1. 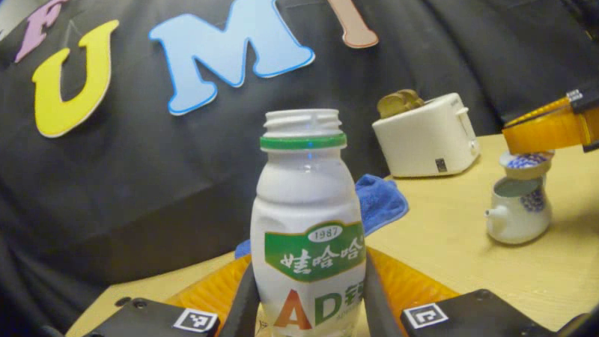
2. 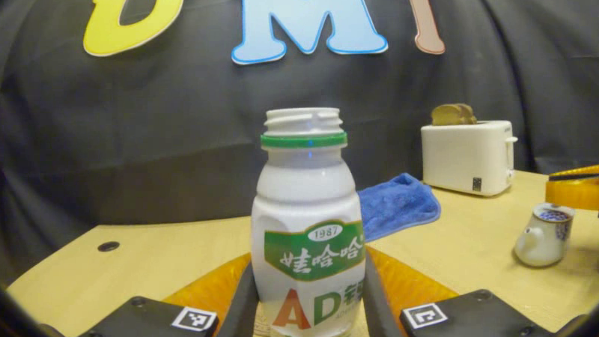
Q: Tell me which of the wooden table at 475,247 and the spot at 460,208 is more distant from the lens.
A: spot at 460,208
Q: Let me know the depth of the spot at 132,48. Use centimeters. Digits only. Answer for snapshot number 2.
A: 39.5
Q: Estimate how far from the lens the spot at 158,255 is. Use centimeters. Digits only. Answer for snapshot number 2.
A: 36.7
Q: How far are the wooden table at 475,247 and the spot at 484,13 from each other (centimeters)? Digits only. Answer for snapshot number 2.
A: 91.8
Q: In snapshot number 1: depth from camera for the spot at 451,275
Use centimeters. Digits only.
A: 19.9
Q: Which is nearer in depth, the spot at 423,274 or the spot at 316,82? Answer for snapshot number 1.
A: spot at 423,274
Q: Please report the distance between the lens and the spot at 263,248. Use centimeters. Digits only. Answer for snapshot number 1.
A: 9.8
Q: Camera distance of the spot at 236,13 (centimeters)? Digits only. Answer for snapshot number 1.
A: 48.3
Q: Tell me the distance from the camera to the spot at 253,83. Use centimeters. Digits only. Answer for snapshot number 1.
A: 50.3
